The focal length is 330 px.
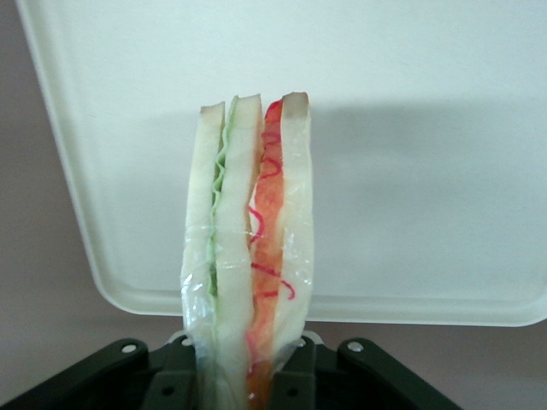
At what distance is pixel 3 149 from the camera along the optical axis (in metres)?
0.24

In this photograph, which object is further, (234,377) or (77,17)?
(77,17)

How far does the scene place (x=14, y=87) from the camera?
220 millimetres

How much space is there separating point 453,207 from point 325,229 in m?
0.10

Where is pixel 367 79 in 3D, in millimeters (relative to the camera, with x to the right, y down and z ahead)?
(58, -82, 208)

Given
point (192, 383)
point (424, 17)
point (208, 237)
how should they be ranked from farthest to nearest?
point (424, 17) → point (208, 237) → point (192, 383)

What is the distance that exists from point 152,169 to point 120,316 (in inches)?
5.93

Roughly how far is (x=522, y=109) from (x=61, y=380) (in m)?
0.28

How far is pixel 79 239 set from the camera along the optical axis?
26.8 centimetres

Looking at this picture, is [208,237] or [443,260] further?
[443,260]

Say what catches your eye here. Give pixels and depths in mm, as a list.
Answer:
- tray (427, 172): 232 mm
- sandwich (249, 256): 110 mm

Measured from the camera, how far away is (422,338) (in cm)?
29.6

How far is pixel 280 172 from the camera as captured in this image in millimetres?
117

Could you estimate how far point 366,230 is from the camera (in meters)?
0.25

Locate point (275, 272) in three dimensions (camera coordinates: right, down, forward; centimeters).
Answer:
(0.0, 2.1, 10.9)

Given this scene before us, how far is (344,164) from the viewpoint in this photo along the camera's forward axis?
0.23m

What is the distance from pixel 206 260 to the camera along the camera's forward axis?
112mm
